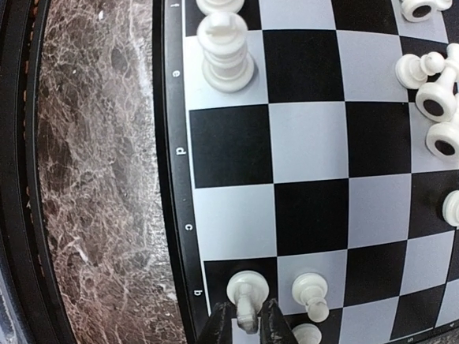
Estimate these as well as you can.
Q1. Where is the white chessman seen at (229, 63) relative to my fingertips, in my own frame?
A1. 0.005 m left, 0.085 m up, 0.020 m forward

Q2. Say how the jaws should travel, in their own frame, to arrive at the board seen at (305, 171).
A2. 0.024 m right, 0.043 m up, 0.035 m forward

Q3. Which direction, left or right, aligns the end effector with the white pawn seen at (309, 290)?
A3. right

Q4. In the direction the gripper is pointing, how far off is the white pawn seen at (309, 290)?
A4. 0.013 m

